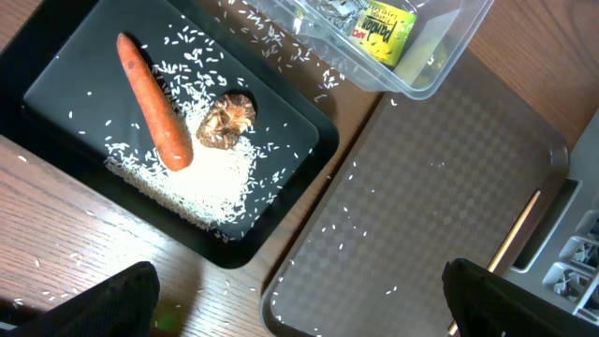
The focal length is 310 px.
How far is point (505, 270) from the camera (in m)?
0.428
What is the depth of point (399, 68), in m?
0.333
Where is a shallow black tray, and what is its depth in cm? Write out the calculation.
Location: (47, 80)
Edges: (110, 197), (216, 22)
Span in the image = √((216 − 110)² + (197 − 22)²) = 205 px
Real span ≈ 19.5 cm
Distance = focal length × real span ÷ span in the image = 310 × 19.5 ÷ 205 = 29.5 cm
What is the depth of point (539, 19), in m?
0.388
